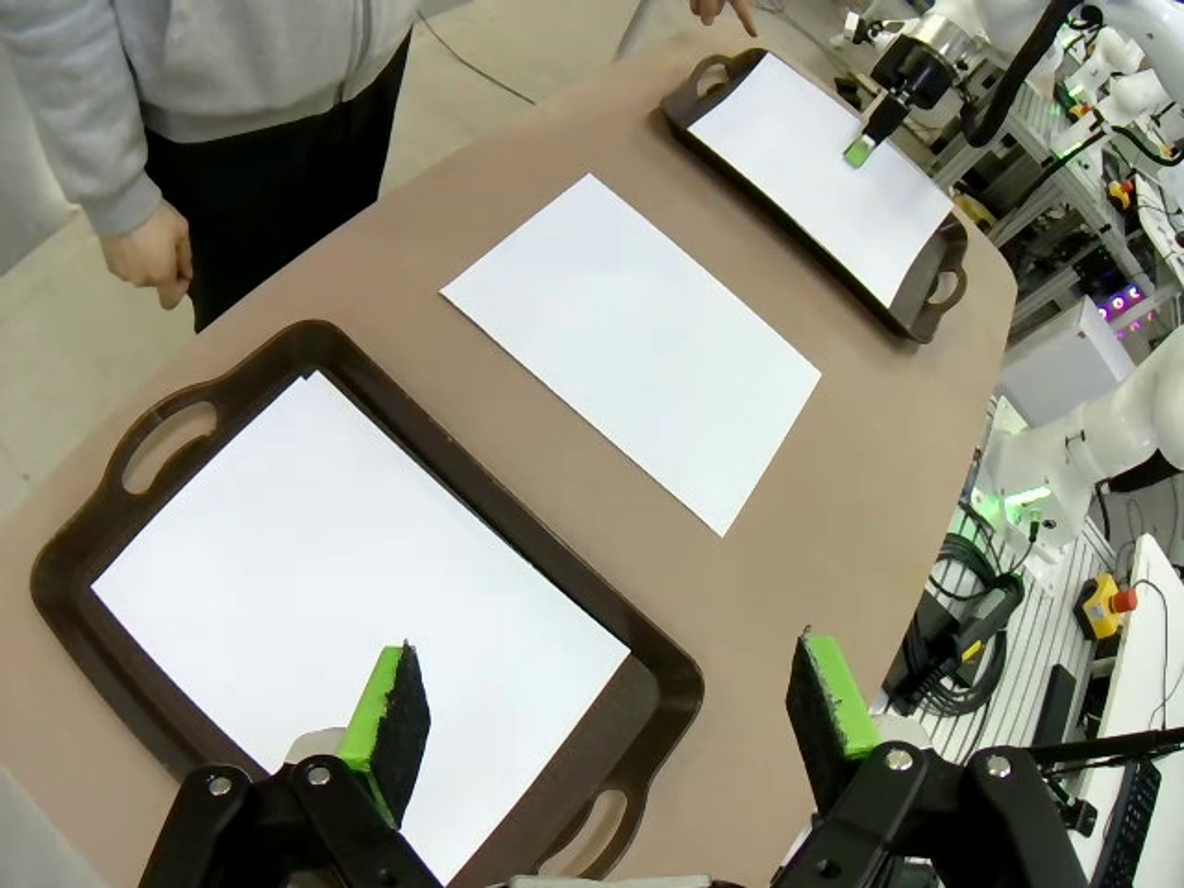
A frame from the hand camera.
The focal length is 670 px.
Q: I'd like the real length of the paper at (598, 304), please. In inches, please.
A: 11.6
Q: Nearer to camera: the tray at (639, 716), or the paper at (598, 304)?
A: tray
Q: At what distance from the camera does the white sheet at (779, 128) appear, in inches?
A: 28.7
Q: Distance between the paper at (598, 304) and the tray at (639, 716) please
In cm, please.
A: 32.9
